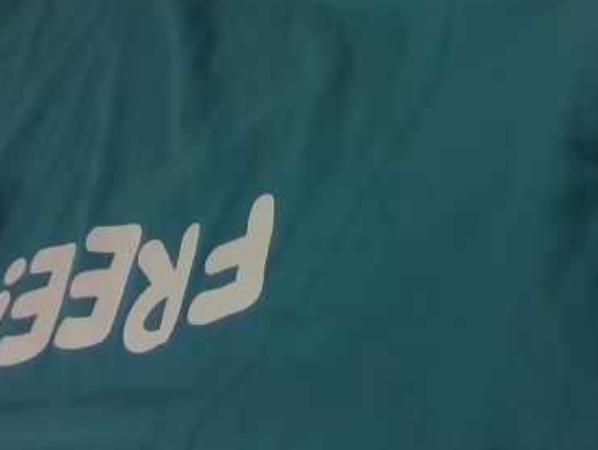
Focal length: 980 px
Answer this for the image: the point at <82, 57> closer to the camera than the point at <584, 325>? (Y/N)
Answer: N
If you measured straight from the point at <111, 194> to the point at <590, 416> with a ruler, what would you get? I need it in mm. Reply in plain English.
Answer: I'd say 251 millimetres.
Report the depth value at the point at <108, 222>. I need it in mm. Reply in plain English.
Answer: I'd estimate 417 millimetres.
